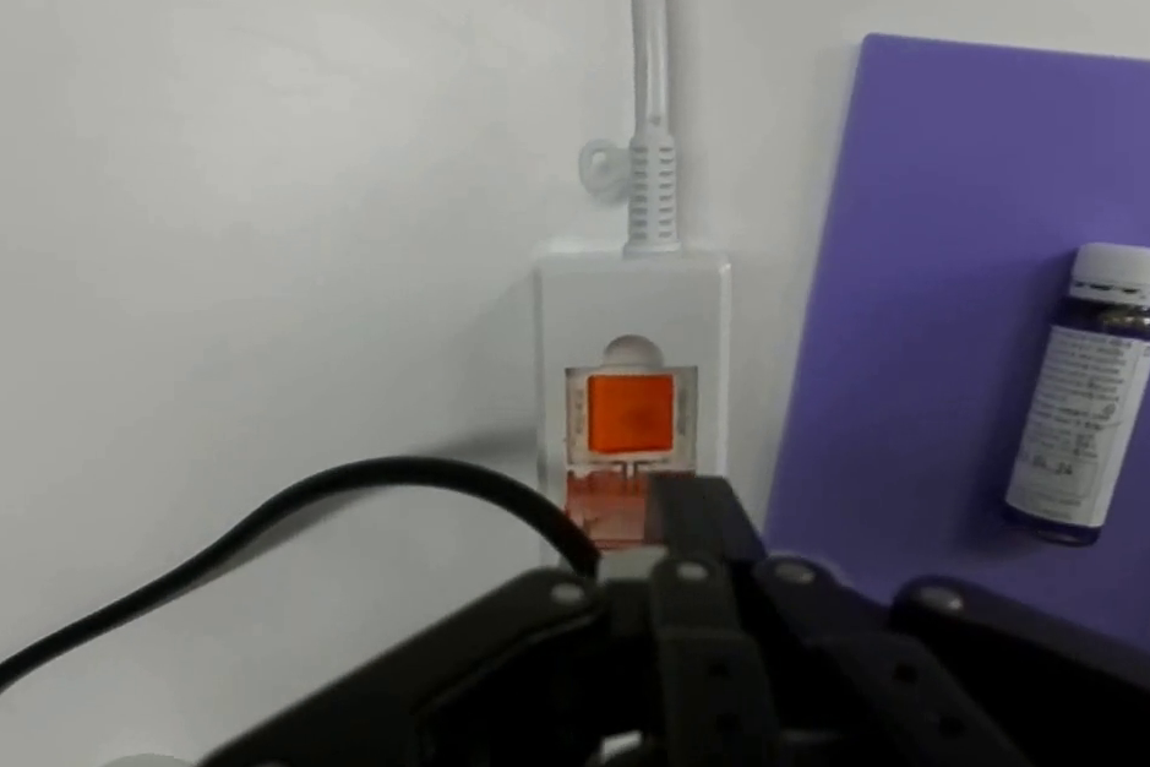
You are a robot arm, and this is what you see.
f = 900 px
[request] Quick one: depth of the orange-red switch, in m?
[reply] Roughly 0.23 m.
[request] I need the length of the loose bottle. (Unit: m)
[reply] Roughly 0.07 m.
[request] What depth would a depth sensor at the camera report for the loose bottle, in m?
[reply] Roughly 0.23 m.
